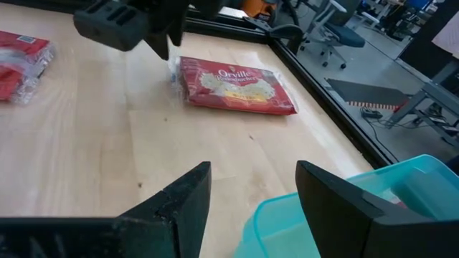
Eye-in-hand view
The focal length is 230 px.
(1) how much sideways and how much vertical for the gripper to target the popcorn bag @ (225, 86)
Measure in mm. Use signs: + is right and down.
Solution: -18, -3
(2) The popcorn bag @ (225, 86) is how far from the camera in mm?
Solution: 299
